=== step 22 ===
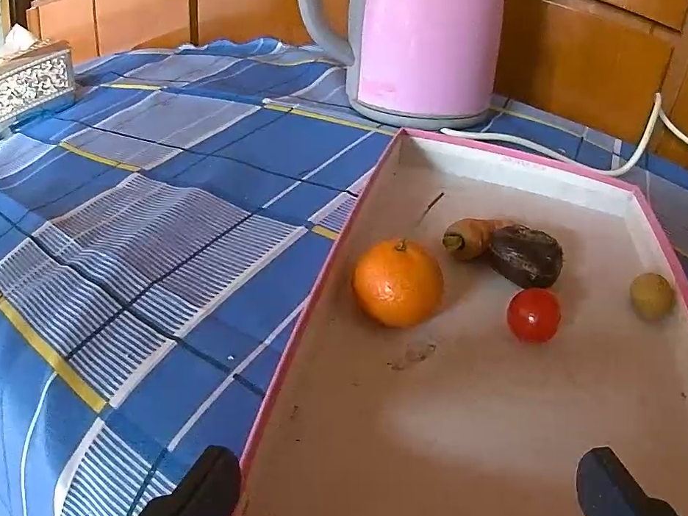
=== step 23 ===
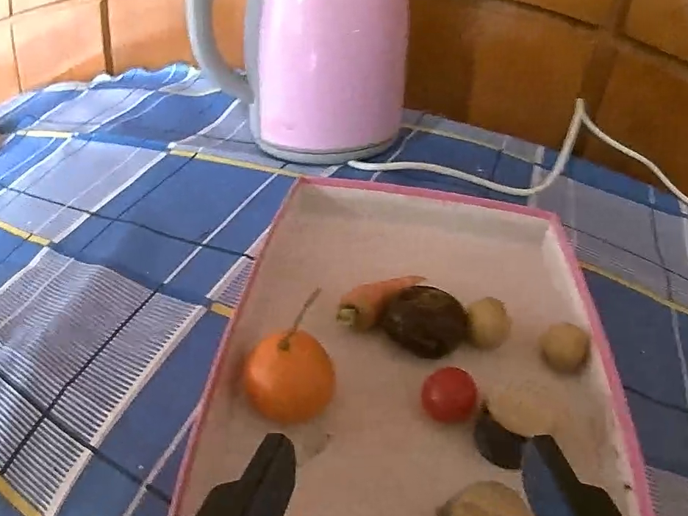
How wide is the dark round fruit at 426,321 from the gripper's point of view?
approx. 1.8 inches
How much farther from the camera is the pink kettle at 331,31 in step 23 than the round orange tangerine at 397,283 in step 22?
4.2 inches
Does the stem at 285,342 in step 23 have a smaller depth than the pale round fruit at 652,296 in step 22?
yes
